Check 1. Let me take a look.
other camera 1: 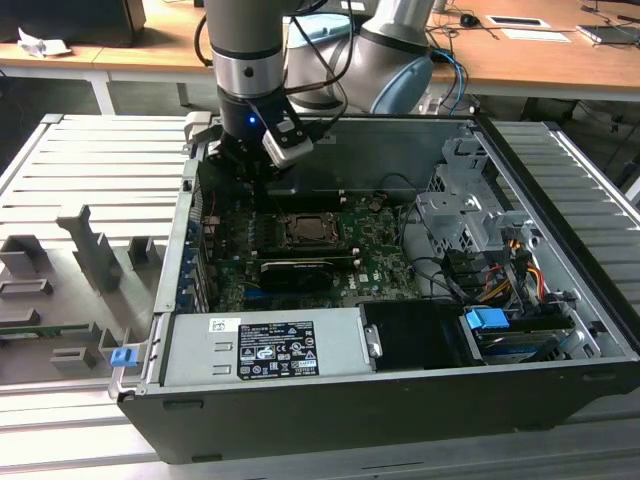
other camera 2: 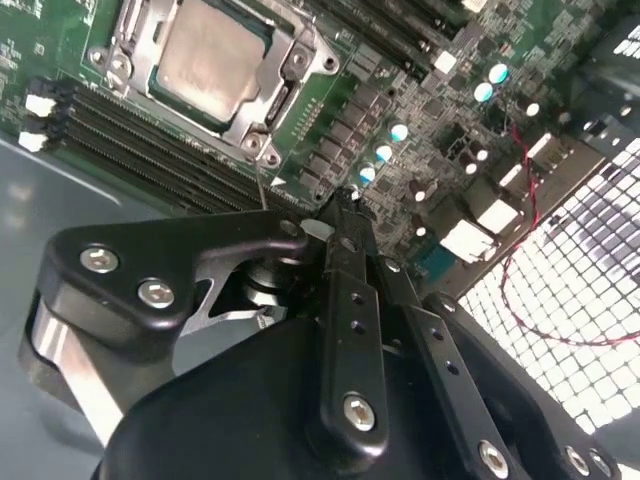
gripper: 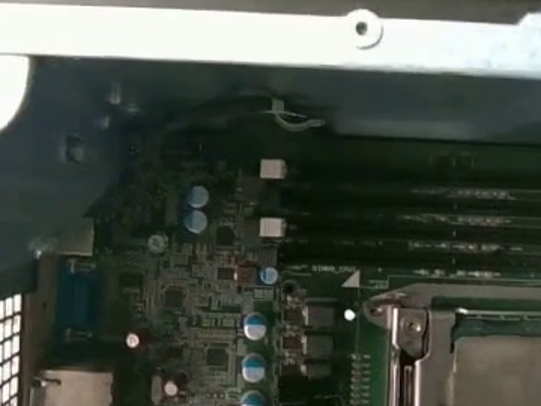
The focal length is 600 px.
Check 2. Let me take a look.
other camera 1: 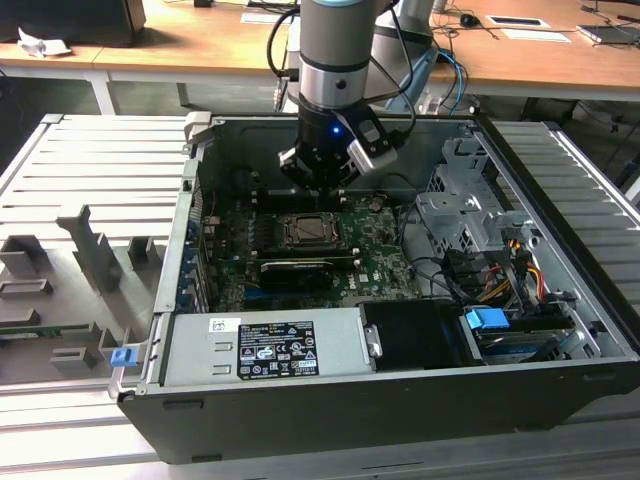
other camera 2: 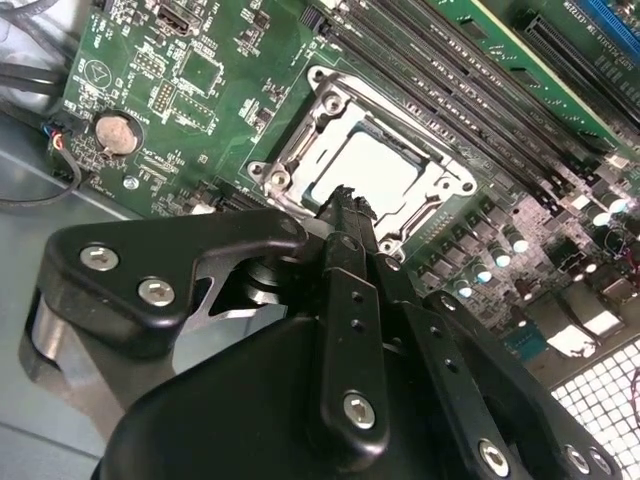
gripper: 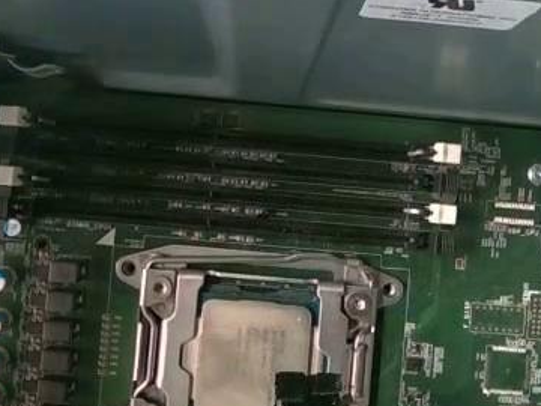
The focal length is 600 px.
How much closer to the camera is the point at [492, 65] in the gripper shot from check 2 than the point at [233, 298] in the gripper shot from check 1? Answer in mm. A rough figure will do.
80 mm
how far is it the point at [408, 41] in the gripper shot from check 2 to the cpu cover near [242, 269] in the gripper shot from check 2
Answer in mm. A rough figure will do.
110 mm
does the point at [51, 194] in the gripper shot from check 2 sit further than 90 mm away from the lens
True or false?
true
